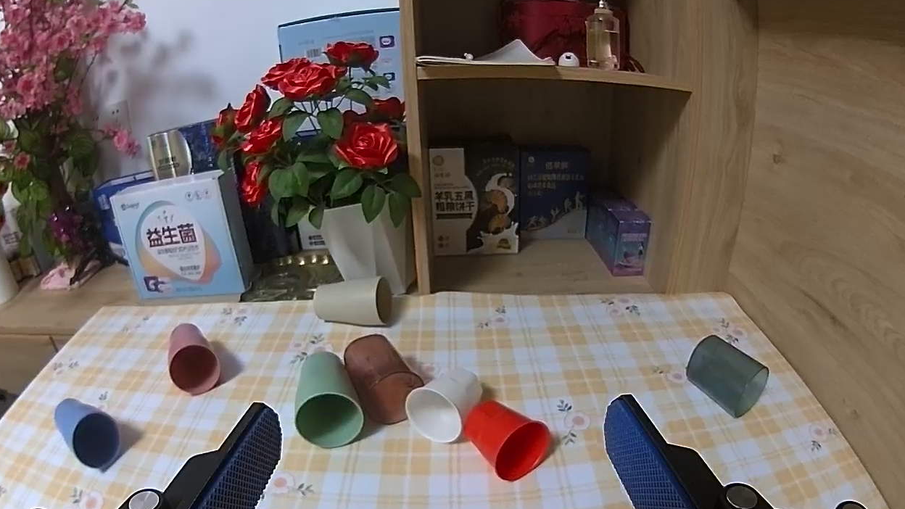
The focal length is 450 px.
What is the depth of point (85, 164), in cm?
89.8
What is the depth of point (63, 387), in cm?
50.5
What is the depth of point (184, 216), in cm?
72.2
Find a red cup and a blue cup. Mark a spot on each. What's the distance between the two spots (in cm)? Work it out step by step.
Red cup: pixel (508, 425), depth: about 38.2 cm
Blue cup: pixel (89, 429), depth: about 38.8 cm
Offset in the image plane: about 47.2 cm
Depth offset = 38.8 - 38.2 = 0.6 cm
Straight-line distance = sqrt(offset in the image plane^2 + depth offset^2) = sqrt(47.2^2 + 0.6^2) = 47.2 cm
